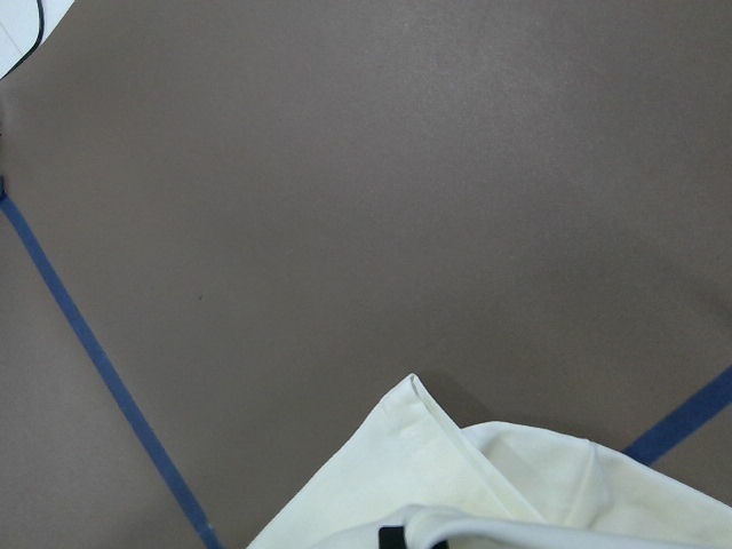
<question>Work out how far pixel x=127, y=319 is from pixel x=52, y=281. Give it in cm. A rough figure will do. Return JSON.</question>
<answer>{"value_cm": 7}</answer>
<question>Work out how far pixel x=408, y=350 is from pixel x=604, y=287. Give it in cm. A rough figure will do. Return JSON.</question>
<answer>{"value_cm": 9}</answer>
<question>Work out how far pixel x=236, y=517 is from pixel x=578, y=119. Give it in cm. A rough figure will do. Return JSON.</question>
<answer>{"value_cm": 25}</answer>
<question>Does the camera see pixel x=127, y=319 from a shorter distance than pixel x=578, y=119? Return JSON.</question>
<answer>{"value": false}</answer>
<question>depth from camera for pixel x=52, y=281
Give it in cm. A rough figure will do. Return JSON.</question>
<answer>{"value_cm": 33}</answer>
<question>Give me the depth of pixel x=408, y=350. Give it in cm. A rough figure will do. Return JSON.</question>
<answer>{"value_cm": 24}</answer>
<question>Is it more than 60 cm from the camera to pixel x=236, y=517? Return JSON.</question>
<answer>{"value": false}</answer>
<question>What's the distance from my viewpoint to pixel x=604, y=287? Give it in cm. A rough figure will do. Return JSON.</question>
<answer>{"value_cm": 22}</answer>
